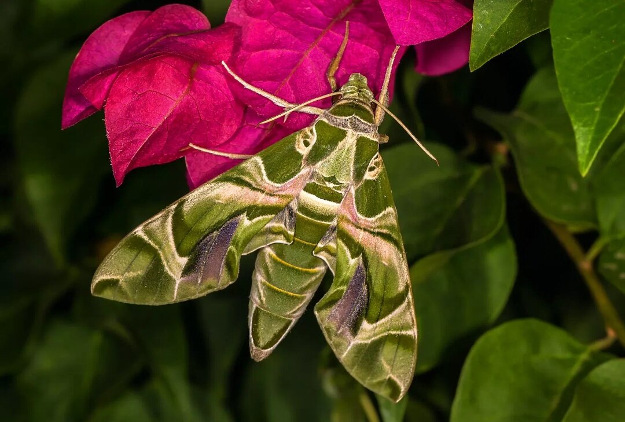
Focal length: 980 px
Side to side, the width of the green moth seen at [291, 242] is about 6 centimetres.
